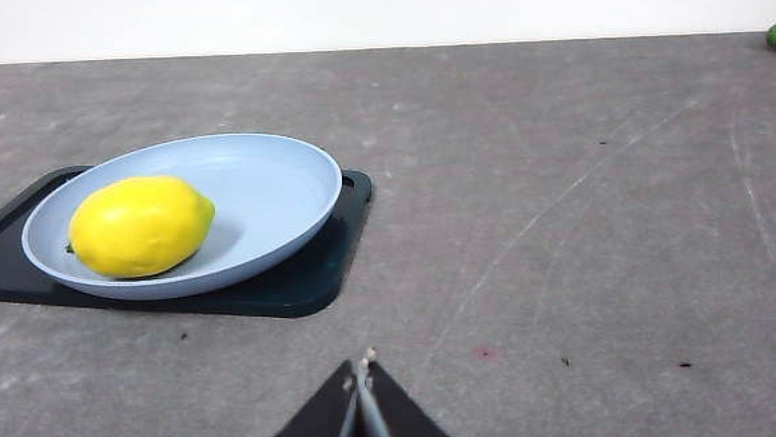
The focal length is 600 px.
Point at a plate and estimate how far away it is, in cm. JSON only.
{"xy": [273, 185], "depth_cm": 43.0}
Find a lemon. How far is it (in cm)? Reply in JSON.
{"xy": [136, 227], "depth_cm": 32.5}
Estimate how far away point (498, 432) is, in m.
0.26
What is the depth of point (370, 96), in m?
0.60
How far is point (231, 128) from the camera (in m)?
0.57
